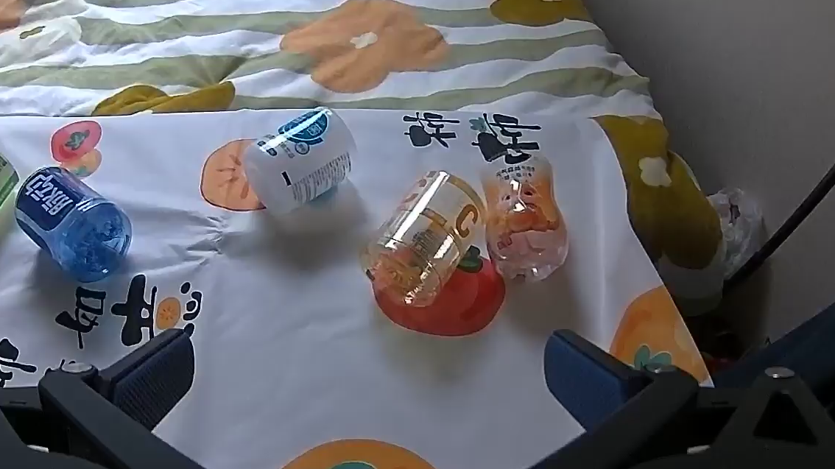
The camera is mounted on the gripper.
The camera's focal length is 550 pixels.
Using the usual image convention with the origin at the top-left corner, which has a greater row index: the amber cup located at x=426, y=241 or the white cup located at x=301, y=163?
the amber cup
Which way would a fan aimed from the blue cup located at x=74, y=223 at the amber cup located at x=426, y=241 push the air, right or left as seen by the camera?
right
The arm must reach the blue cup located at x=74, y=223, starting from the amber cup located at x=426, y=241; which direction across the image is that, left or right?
left
